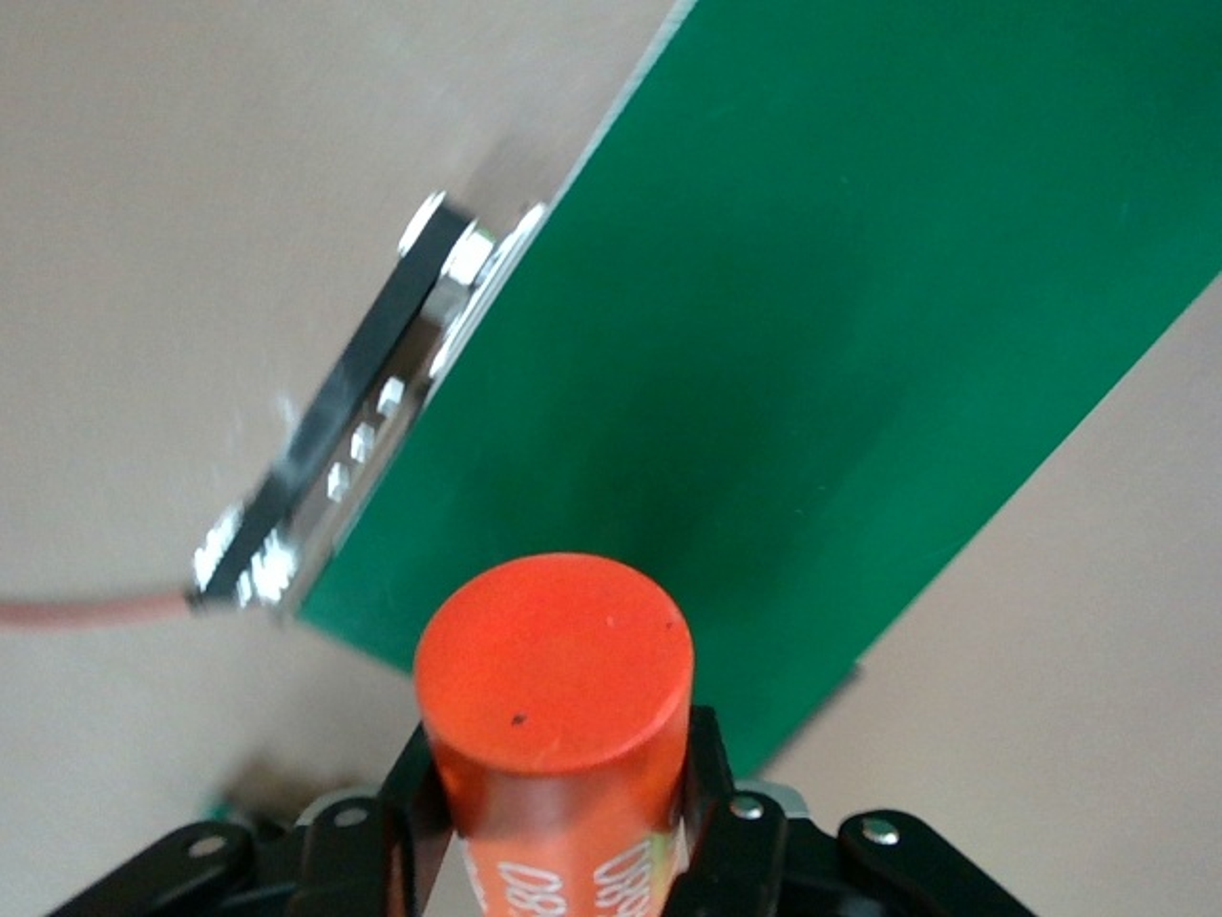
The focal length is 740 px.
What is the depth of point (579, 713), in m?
0.11
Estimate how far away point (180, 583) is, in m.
0.27
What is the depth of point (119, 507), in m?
0.26
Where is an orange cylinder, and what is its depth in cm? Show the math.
Location: (554, 688)
Opposite edges: (426, 735), (688, 735)
Apparent size = 688 − 426 = 262 px
Real size ≈ 4.1 cm
Depth = focal length × real size ÷ apparent size = 740 × 4.1 ÷ 262 = 11.6 cm
